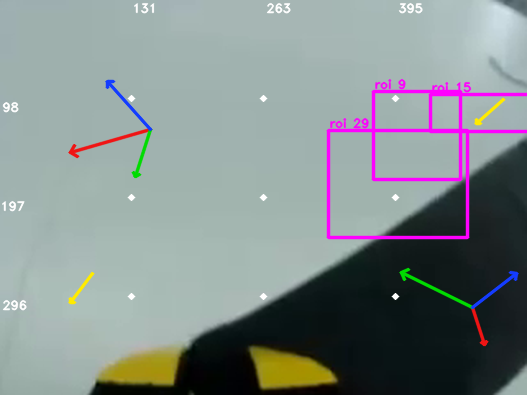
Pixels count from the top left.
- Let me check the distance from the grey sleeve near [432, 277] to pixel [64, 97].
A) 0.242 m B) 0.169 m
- A
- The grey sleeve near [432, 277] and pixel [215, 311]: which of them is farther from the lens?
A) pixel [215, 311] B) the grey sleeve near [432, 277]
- B
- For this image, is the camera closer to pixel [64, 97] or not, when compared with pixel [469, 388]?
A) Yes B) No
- B
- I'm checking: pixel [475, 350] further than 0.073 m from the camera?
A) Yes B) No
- A
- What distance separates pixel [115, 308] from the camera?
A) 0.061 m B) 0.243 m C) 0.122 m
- C
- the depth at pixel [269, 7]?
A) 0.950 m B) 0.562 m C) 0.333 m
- C
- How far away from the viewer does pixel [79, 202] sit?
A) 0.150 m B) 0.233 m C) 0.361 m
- A
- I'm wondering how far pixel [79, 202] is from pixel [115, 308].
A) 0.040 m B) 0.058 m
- B
